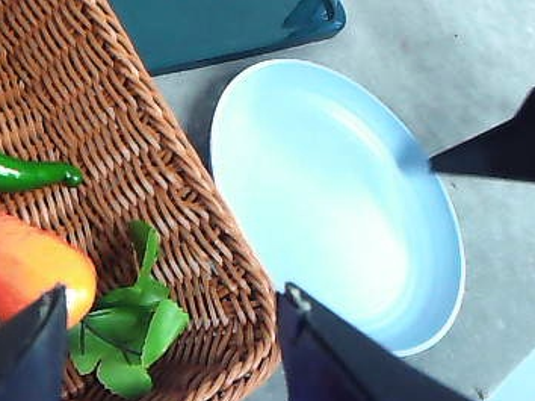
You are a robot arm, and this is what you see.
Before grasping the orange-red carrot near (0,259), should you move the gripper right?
No.

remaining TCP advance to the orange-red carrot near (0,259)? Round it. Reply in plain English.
Depth-wise, along the approach, the orange-red carrot near (0,259) lies in front of the fingers by 13 cm.

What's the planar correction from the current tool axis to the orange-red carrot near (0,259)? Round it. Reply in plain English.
The alignment correction needed for the orange-red carrot near (0,259) in the gripper's own frame is 7 cm to the left and 5 cm down.

